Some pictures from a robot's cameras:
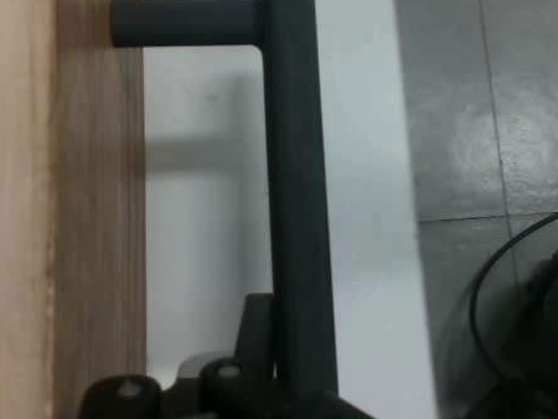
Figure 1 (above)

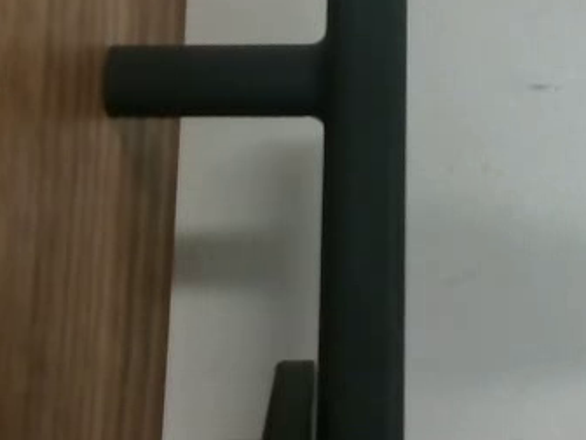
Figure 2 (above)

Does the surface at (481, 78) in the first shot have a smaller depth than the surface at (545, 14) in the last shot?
nope
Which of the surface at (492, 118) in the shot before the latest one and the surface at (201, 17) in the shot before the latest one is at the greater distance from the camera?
surface at (492, 118) in the shot before the latest one
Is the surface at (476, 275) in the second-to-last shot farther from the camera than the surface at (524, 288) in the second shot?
yep
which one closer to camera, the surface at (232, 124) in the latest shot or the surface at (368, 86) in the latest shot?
surface at (368, 86) in the latest shot
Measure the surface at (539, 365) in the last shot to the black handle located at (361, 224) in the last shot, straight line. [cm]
9.8
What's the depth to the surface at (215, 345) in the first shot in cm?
25.6
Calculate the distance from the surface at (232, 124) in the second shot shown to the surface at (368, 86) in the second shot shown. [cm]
10.4
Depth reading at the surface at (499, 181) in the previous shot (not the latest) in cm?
96.8
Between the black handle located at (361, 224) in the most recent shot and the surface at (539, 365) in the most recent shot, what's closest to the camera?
black handle located at (361, 224) in the most recent shot
